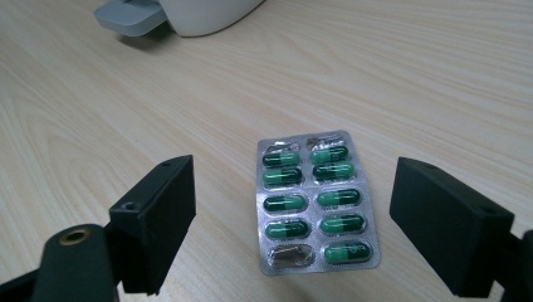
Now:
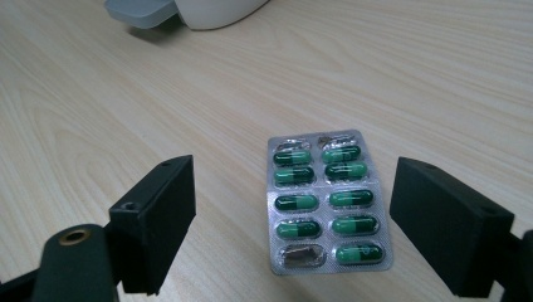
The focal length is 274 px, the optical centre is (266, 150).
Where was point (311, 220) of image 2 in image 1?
[299, 220]
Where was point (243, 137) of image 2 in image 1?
[233, 140]
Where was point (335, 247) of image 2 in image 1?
[323, 246]
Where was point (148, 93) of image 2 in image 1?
[140, 99]
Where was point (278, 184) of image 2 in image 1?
[267, 185]
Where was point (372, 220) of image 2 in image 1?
[359, 219]
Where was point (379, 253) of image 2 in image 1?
[366, 251]
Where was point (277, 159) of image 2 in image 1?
[266, 160]
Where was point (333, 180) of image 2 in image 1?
[321, 180]
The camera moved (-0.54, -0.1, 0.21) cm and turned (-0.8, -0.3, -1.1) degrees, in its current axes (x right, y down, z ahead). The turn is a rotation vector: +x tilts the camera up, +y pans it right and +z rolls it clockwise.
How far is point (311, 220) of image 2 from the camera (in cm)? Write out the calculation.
Same point in image 1: (299, 220)
Lens distortion: small
With the camera's turn undone = (299, 220) rotated by (0.8, 0.3, 1.1) degrees = (299, 217)
Disparity in x = 299 - 311 = -12 px
Pixels from centre = 299 - 266 = 33 px
Depth = (focal length * move right - pixels from centre * move ahead) / disparity = (274 * (-0.54) - 33 * 0.21) / (-12) = (-147.96 - 6.93) / (-12) = -154.89 / (-12) = 12.9 cm
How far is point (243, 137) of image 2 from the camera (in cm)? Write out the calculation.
Same point in image 1: (233, 140)
Lens distortion: small
With the camera's turn undone = (233, 140) rotated by (0.8, 0.3, 1.1) degrees = (235, 136)
Disparity in x = 235 - 243 = -8 px, too small to triangulate
Depth by eye ~ 18.0 cm
